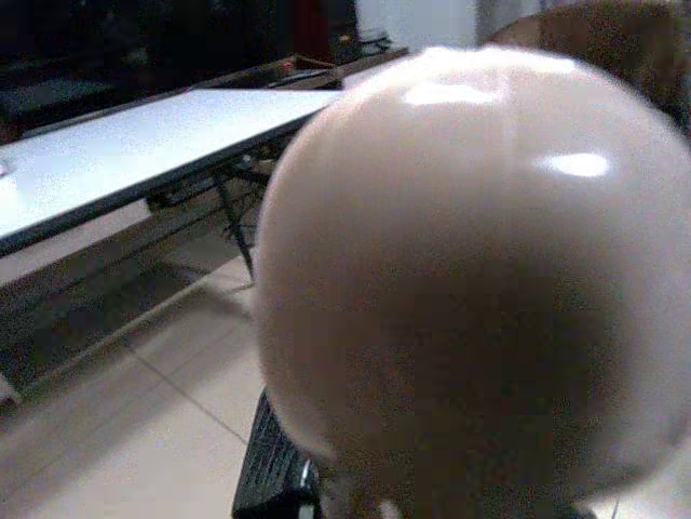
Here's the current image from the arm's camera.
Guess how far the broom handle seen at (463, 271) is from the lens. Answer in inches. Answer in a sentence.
The distance from the camera to the broom handle seen at (463, 271) is 3.3 in.
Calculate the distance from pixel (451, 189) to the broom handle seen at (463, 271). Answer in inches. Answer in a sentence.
From pixel (451, 189) to the broom handle seen at (463, 271) it is 0.7 in.
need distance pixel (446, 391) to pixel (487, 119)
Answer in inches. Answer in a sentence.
Measured point to point, pixel (446, 391) and pixel (487, 119) are 2.4 in apart.
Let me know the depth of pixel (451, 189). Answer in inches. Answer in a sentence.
As far as I can tell, pixel (451, 189) is 3.6 in from the camera.
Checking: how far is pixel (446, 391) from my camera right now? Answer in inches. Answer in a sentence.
Along the camera's viewing axis, pixel (446, 391) is 3.5 in out.
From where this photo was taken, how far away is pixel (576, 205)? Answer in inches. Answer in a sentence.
As far as I can tell, pixel (576, 205) is 3.2 in from the camera.
